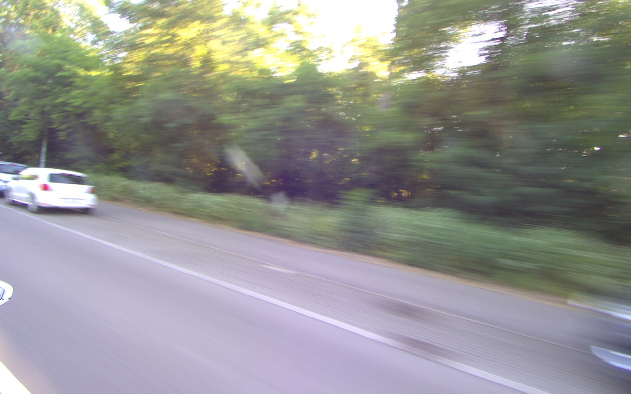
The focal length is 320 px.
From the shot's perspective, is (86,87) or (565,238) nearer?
(565,238)

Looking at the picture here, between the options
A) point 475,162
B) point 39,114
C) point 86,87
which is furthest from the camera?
point 39,114

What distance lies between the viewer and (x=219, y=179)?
860 inches

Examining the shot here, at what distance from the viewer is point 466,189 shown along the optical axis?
9.45 m

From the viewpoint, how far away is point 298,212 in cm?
1145

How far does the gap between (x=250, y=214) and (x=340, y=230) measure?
4.04 meters

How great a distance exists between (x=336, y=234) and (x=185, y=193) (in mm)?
7946

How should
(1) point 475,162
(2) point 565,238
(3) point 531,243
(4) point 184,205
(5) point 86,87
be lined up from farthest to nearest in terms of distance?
(5) point 86,87 > (4) point 184,205 > (1) point 475,162 > (3) point 531,243 > (2) point 565,238

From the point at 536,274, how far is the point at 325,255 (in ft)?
16.6

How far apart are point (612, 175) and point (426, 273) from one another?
4.65m

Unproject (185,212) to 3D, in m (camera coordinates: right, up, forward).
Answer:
(-5.62, -0.28, 13.92)

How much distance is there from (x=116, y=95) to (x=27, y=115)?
12.8m

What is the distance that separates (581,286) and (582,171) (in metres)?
2.53

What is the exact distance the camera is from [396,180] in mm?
22095

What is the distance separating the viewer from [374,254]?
9378 mm

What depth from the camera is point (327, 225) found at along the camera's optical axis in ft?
33.1

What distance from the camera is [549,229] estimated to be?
878 cm

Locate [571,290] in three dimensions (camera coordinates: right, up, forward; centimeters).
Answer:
(570, -183, 727)

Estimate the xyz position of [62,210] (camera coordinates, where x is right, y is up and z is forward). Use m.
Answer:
(-9.75, -0.16, 12.41)

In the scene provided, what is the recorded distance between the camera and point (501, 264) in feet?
25.1

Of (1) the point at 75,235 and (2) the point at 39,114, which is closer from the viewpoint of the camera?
(1) the point at 75,235

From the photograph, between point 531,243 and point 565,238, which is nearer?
point 565,238

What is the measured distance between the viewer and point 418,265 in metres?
8.60
